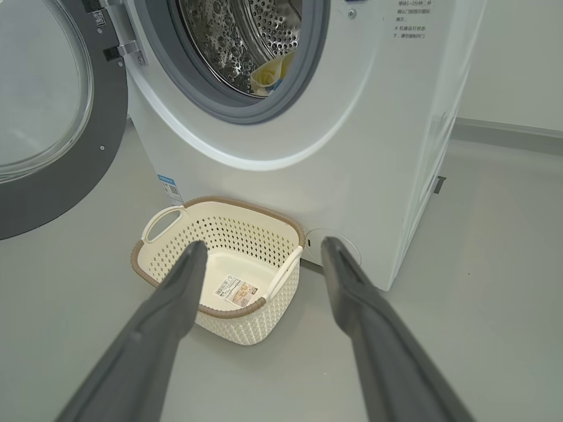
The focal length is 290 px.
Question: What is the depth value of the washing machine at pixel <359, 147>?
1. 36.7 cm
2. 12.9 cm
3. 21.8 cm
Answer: 1

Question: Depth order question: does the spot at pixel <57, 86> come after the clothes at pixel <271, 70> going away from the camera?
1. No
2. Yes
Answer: 1

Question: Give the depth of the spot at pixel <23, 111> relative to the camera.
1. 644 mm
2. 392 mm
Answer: 2

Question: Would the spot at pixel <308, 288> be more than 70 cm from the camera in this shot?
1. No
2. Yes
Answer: 1

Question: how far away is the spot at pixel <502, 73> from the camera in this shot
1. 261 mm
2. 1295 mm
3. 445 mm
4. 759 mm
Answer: 4

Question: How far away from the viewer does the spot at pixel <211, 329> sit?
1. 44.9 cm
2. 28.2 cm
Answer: 1

